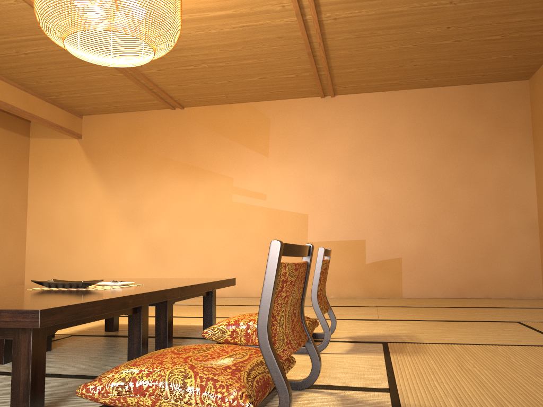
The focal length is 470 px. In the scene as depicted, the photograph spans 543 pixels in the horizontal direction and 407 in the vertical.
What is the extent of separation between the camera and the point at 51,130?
666cm

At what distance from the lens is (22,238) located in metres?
6.52

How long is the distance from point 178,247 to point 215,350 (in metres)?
4.54

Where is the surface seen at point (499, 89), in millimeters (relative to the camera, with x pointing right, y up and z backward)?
(2659, 1438, -5489)

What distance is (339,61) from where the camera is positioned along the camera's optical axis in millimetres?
4846

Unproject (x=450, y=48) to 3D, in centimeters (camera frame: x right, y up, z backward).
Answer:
(174, 160, -458)

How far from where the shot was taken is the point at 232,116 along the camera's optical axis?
6.13 m

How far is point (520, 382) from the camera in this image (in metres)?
1.83

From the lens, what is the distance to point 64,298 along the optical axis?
1.71 meters

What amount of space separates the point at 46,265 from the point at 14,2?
384cm

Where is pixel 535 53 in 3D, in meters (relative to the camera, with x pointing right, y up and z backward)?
(2.65, 1.60, -4.71)

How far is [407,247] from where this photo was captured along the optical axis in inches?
218

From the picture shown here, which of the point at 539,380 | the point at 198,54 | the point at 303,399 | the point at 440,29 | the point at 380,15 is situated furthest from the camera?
the point at 198,54

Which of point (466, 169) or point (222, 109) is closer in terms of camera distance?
point (466, 169)

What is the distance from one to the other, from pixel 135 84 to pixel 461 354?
454 centimetres

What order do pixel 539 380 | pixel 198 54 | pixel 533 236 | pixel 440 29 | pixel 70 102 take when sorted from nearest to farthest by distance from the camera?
pixel 539 380 < pixel 440 29 < pixel 198 54 < pixel 533 236 < pixel 70 102

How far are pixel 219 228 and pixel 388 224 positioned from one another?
6.92ft

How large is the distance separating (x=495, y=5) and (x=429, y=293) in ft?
10.1

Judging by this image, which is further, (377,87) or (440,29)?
(377,87)

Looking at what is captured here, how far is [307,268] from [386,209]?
406cm

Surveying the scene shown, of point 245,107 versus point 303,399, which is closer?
point 303,399

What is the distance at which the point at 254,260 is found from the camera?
19.3 feet

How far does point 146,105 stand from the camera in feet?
20.2
